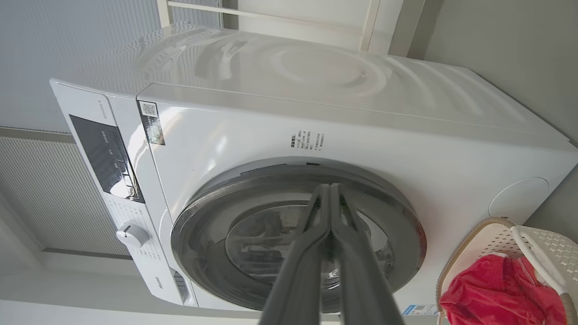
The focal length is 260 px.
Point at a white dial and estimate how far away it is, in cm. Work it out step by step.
Position in the image: (131, 235)
Endpoints: (122, 225), (142, 245)
Apparent span = sqrt((142 - 122)**2 + (245 - 225)**2) = 28 px
Physical span ~ 5.6 cm
Distance = focal length * physical span / apparent span = 260 * 5.6 / 28 = 52.0 cm
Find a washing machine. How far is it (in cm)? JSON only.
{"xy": [223, 118], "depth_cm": 37.2}
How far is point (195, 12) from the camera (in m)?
1.234
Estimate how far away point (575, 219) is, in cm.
44.7
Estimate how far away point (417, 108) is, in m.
0.454
